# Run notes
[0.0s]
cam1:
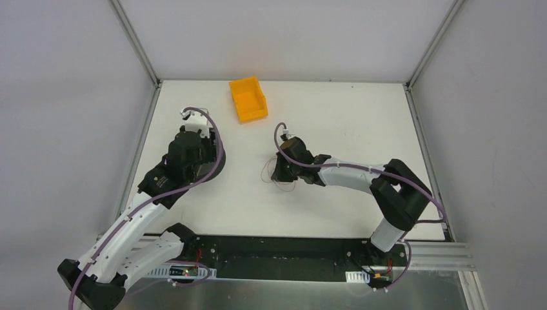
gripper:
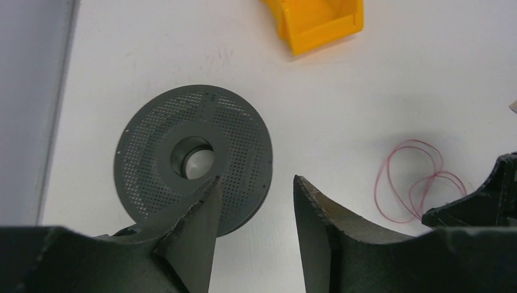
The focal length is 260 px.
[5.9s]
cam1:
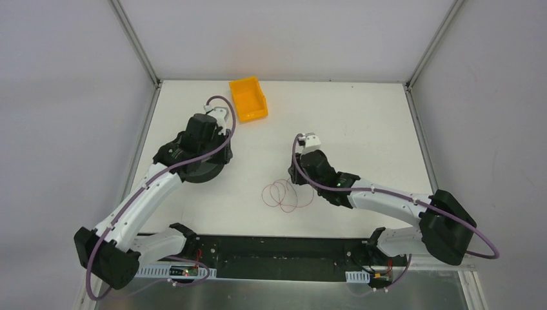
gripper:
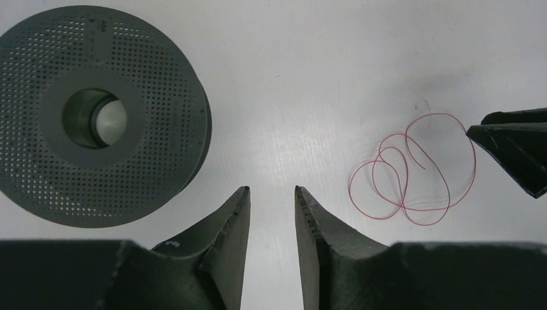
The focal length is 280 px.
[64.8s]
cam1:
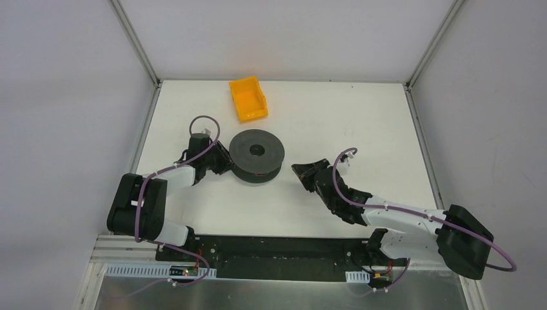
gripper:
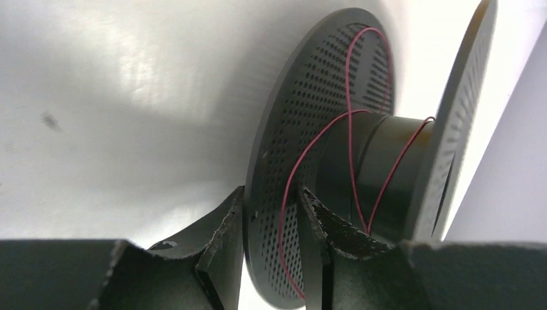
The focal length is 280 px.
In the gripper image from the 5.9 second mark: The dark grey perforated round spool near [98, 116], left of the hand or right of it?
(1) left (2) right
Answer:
(1)
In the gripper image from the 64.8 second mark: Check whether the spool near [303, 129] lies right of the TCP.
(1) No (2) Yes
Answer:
(2)
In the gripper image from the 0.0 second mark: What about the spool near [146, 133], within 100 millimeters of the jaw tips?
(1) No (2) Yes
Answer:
(1)
